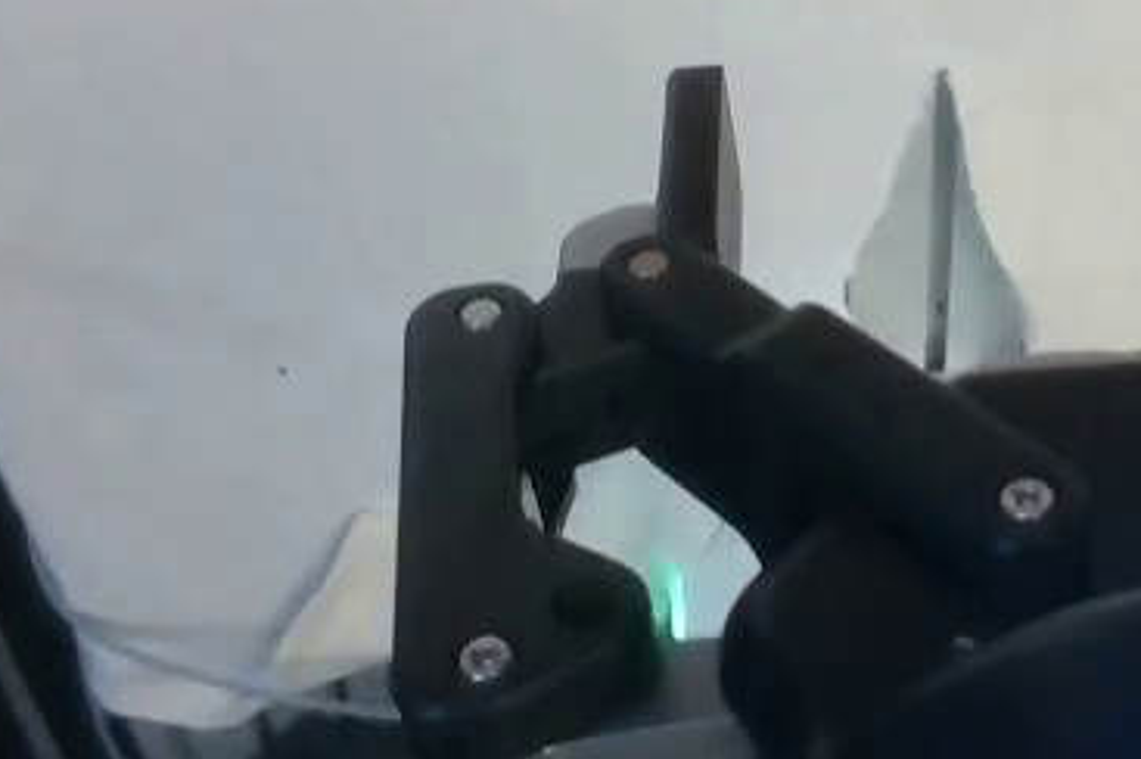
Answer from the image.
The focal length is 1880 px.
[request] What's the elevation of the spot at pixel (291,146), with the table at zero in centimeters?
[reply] 0.0 centimetres
